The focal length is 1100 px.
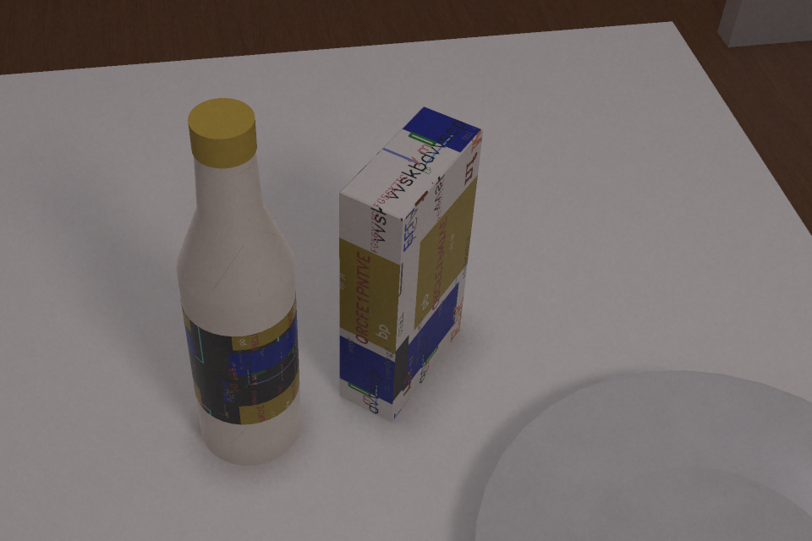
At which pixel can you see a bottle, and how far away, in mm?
(238, 295), 542 mm

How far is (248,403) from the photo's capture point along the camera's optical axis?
23.65 inches

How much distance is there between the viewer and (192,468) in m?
0.640

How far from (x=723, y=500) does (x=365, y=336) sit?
226mm

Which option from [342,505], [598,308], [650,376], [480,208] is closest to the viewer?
[342,505]

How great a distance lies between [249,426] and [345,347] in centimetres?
7.2

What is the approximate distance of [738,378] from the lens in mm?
673

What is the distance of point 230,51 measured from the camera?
254.2 centimetres

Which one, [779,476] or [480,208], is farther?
[480,208]

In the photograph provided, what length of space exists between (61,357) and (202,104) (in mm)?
260

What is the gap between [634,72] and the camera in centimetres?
93.3

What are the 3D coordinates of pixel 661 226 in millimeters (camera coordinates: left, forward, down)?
(-186, 801, -32)

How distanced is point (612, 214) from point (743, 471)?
0.230 metres

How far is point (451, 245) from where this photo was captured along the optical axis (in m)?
0.632

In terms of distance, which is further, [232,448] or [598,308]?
[598,308]

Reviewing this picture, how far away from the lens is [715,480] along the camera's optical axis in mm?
644

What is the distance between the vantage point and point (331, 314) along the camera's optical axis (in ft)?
2.388

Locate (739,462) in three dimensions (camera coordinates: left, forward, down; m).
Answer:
(-0.197, 0.651, 0.114)
